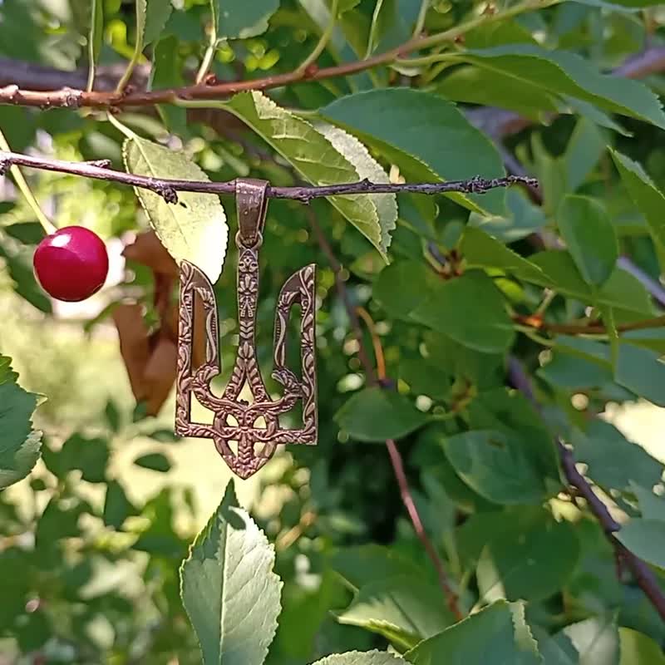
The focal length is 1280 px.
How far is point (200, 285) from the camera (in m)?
0.261
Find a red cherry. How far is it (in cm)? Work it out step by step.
Location: (71, 263)
Endpoints: (42, 288), (100, 238)
Size in the image = √((100 - 42)² + (288 - 238)²) = 77 px
Real size ≈ 1.6 cm
Distance = focal length · real size / size in the image = 1280 · 1.6 / 77 = 26.6 cm
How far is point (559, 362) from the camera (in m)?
0.385
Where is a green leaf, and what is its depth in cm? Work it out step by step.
Location: (422, 138)
Endpoints: (341, 98), (502, 193)
Size in the image = √((502 - 341)² + (193 - 98)²) = 187 px
Real size ≈ 4.2 cm
Distance = focal length · real size / size in the image = 1280 · 4.2 / 187 = 28.7 cm
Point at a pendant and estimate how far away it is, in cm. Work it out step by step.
Location: (245, 371)
Endpoints: (245, 475), (248, 179)
Size in the image = √((248 - 245)² + (475 - 179)²) = 296 px
Real size ≈ 6.3 cm
Distance = focal length · real size / size in the image = 1280 · 6.3 / 296 = 27.2 cm
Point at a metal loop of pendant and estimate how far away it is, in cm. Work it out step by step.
Location: (250, 211)
Endpoints: (249, 248), (252, 179)
Size in the image = √((252 - 249)² + (248 - 179)²) = 69 px
Real size ≈ 1.4 cm
Distance = focal length · real size / size in the image = 1280 · 1.4 / 69 = 26.0 cm
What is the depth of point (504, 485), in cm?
34.9
